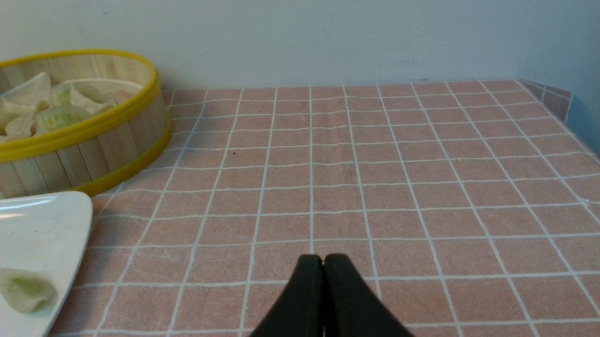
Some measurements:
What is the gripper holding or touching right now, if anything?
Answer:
Nothing that can be seen
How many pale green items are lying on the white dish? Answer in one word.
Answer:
One
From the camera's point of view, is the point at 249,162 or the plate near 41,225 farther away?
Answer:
My answer is the point at 249,162.
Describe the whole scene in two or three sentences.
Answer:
A brownish tiled surface with pale grid lines fills most of the view, with a plain light blue-grey background behind it. On the left, a round container with a yellow rim holds pale green and whitish items, and in front of it is part of a white dish with a small green object on it. The dark tips of a gripper poke in at the bottom centre.
